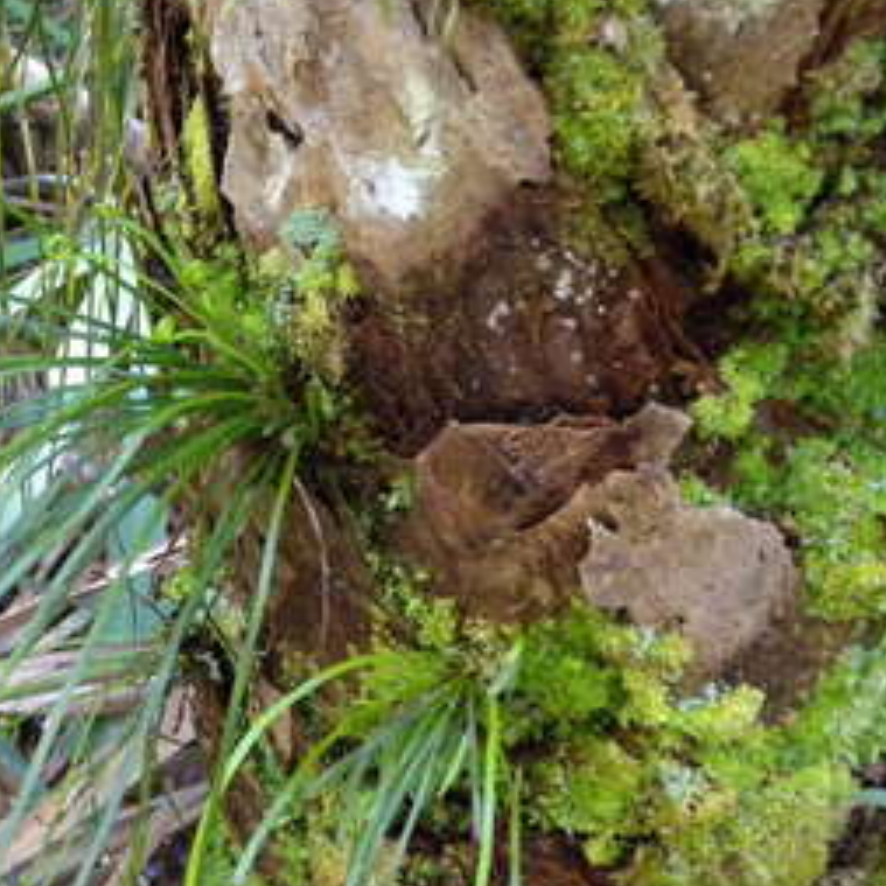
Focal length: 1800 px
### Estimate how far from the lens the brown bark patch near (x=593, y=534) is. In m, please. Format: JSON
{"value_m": 0.551}

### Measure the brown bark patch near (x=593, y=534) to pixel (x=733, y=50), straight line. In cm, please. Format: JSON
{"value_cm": 15.0}

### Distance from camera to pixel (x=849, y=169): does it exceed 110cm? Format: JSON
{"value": false}

